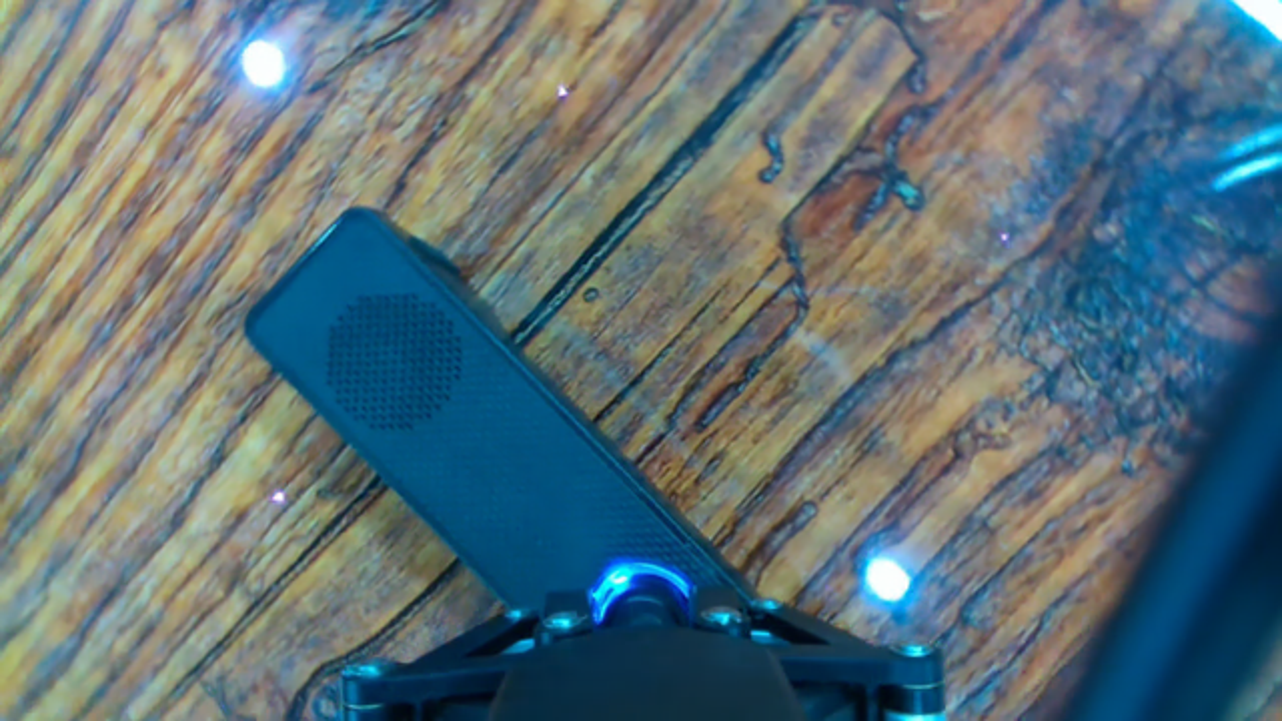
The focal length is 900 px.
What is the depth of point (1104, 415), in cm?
31.6
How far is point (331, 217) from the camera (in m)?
0.346
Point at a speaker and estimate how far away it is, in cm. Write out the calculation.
Position in the image: (371, 327)
Opposite edges: (426, 521), (559, 393)
Span in pixels = sqrt((559 - 426)**2 + (521 - 393)**2) = 185 px
True span ~ 5.9 cm
Distance from the camera = focal length * true span / span in pixels = 900 * 5.9 / 185 = 28.7 cm
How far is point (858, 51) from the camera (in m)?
0.317
